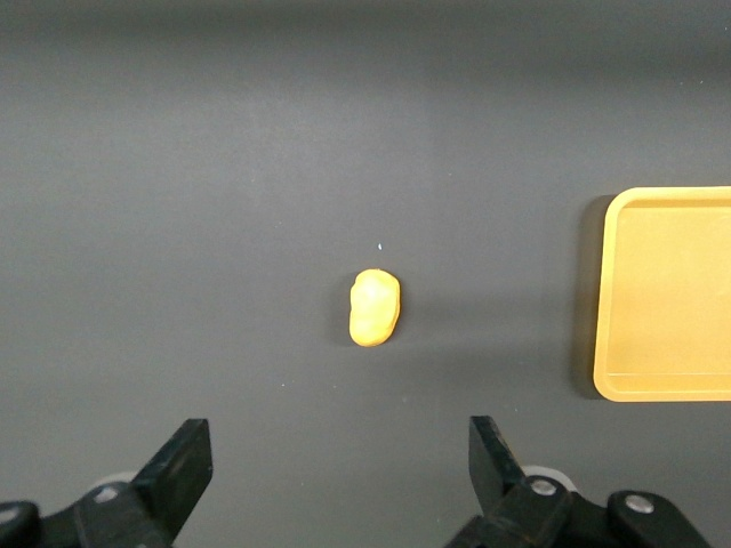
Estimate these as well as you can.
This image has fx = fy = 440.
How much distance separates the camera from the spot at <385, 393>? Maybe 0.568 m.
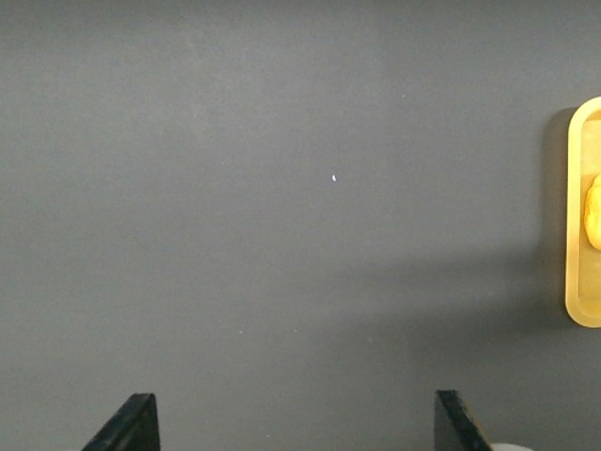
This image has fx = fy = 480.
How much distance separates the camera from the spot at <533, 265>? Maybe 0.543 m.
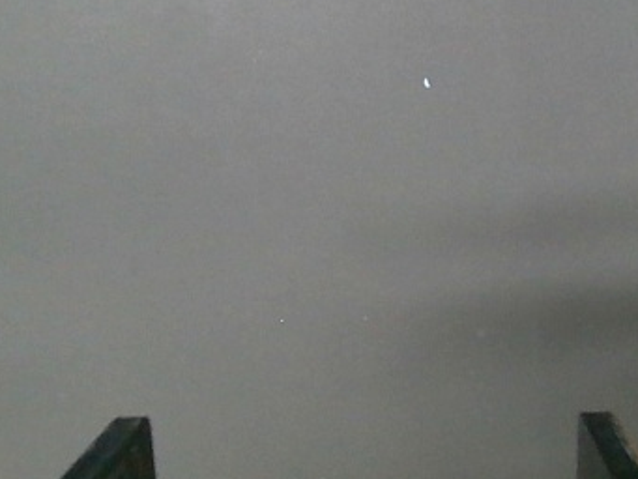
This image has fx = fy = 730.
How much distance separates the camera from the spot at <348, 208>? Maybe 0.555 m.
